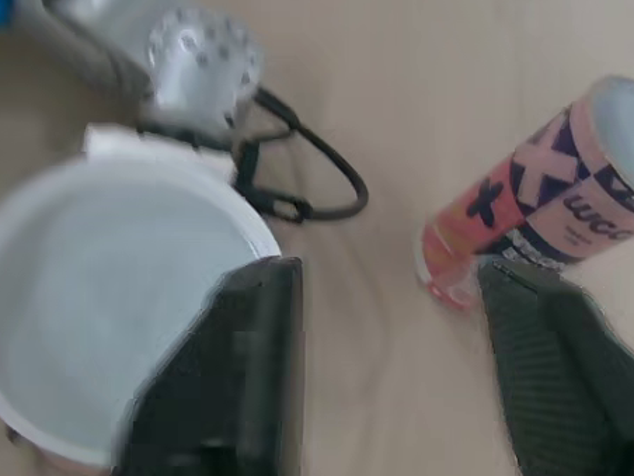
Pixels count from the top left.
The 3D distance between point (69, 187) and point (117, 20) comes to 151 millimeters.
The camera is separated from point (192, 31) by 254 millimeters.
The camera depth at point (349, 236) is 323 millimeters.
Looking through the camera, point (52, 391) is about 123 millimeters away.
Measured from the camera, point (515, 188) sits behind point (69, 187) by 129 millimeters.
The distance between the camera and point (117, 20) comes out to 245 millimeters.
The 3D distance between point (515, 188) and point (192, 31) comes to 166 millimeters.
Going straight from point (349, 236) to point (285, 274) covers 244 millimeters.
